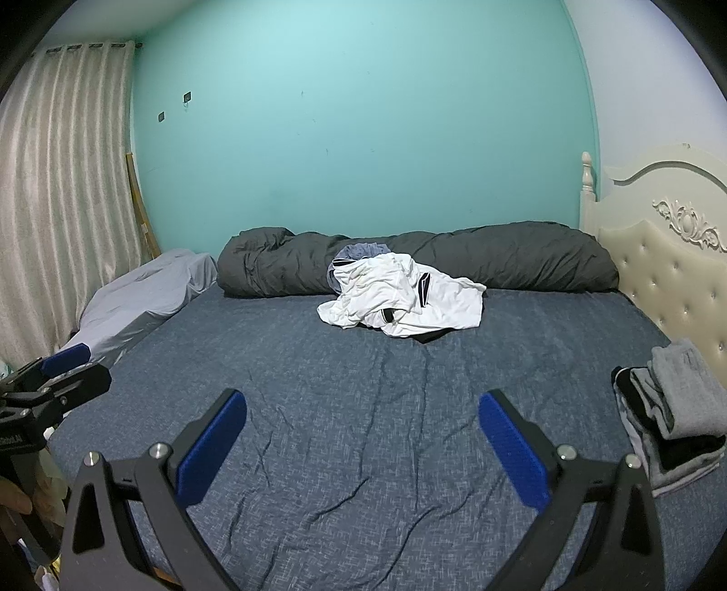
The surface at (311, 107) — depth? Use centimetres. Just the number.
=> 105.6
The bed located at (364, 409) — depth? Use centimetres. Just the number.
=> 58.4
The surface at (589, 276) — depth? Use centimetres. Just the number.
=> 76.6
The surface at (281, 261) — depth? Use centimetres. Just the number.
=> 108.1
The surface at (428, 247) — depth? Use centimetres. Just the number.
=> 103.9
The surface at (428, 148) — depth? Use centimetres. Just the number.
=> 106.5
